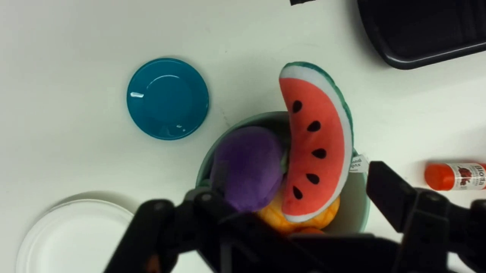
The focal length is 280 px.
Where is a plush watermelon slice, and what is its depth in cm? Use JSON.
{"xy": [321, 121], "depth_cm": 20.7}
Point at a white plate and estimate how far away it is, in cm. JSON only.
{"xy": [71, 240], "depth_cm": 35.0}
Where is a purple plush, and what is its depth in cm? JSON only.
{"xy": [247, 173], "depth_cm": 22.7}
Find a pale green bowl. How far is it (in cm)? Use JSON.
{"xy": [348, 223], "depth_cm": 28.4}
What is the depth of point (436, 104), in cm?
35.0
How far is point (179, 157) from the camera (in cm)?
35.0
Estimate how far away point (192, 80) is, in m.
0.34
